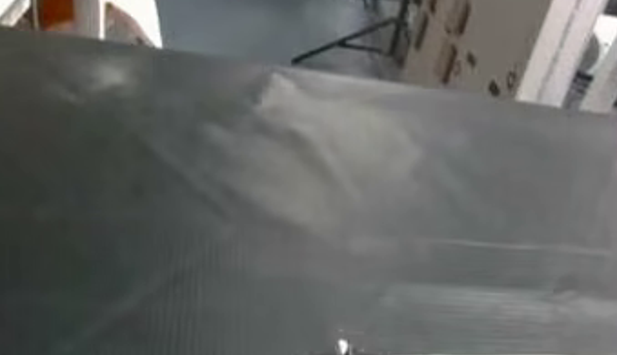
Q1. Less than 70 centimetres between the lens and pixel column 281, row 93?
A1. yes

Q2. Camera-to-pixel column 454, row 332 range?
A2. 24.6 centimetres

Q3. how about pixel column 499, row 173, is it farther than 17 centimetres from the camera
A3. yes

Q4. Estimate depth: pixel column 503, row 352.
A4. 24.1 centimetres

Q5. How much distance separates the camera from pixel column 222, row 212?
A5. 28.3 centimetres

Q6. How far away does pixel column 135, row 330 sit from the point where this was shot?
A6. 22.0 centimetres

